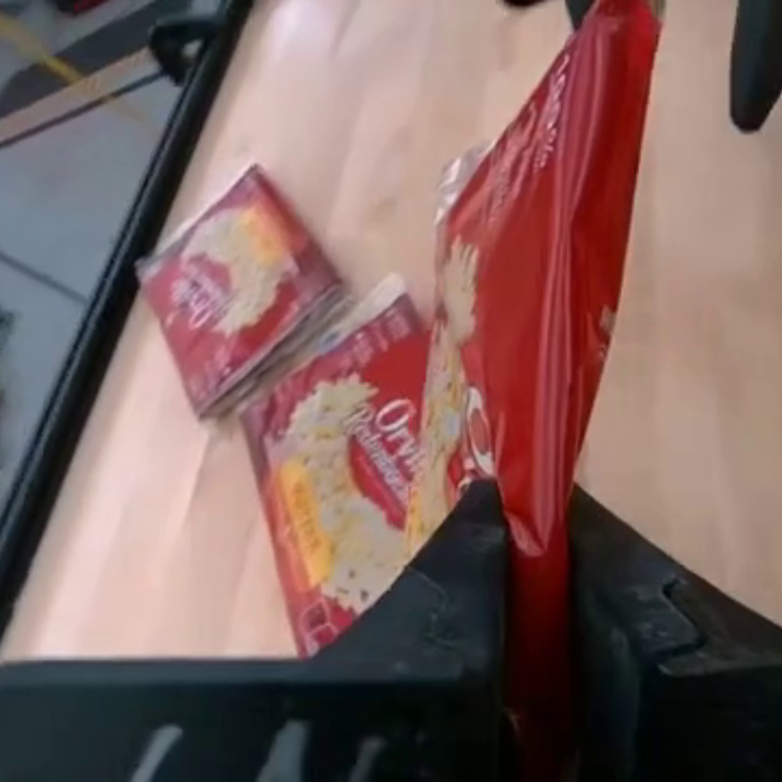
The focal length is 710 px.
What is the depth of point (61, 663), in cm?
3.5
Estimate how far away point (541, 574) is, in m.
0.082
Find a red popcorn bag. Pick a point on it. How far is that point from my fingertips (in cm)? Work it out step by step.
Where the fingertips would meet: at (531, 520), depth ≈ 11.0 cm
Red popcorn bag: at (240, 281), depth ≈ 39.5 cm
Forward = object depth − fingertip depth = 39.5 − 11.0 = 28.5 cm
Right of the fingertips ≈ -13.7 cm
Down from the fingertips ≈ -8.4 cm
Distance = √(forward² + right² + down²) = √(28.5² + (-13.7)² + (-8.4)²) = 32.7 cm
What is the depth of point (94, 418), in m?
0.425
